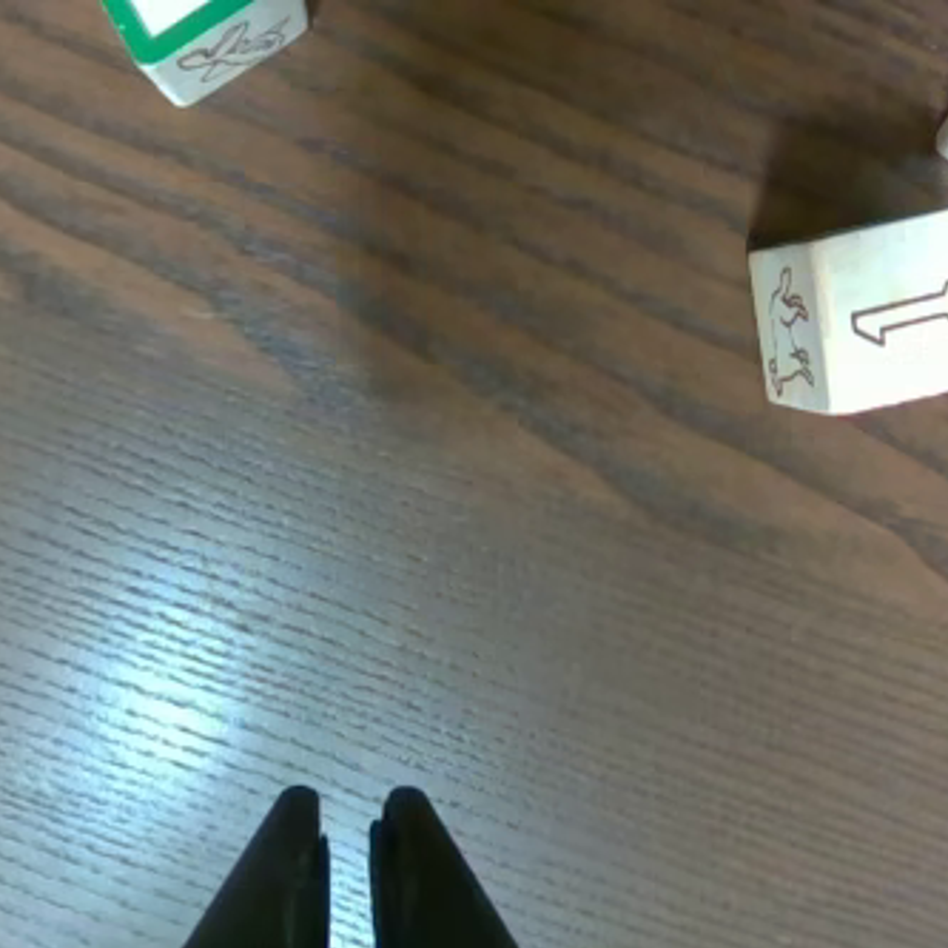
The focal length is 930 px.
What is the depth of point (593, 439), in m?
0.191
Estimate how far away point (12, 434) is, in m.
0.194
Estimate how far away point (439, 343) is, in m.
0.187
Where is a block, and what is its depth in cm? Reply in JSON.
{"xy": [878, 311], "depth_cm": 15.4}
